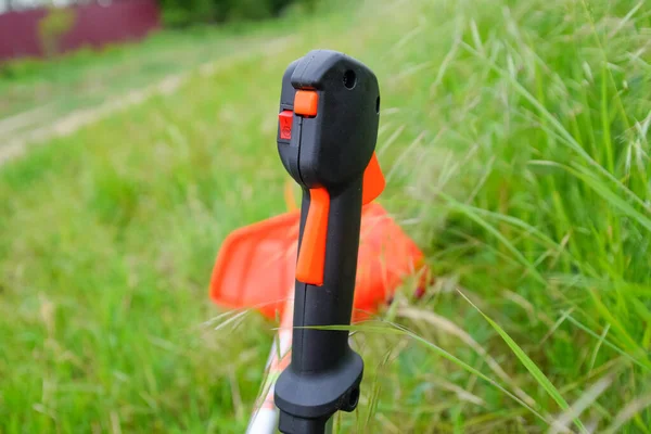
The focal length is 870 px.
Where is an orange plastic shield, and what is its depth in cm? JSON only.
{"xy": [276, 264], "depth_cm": 112.4}
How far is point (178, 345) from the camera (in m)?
1.204
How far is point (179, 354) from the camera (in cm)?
118.0
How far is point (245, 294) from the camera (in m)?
1.141
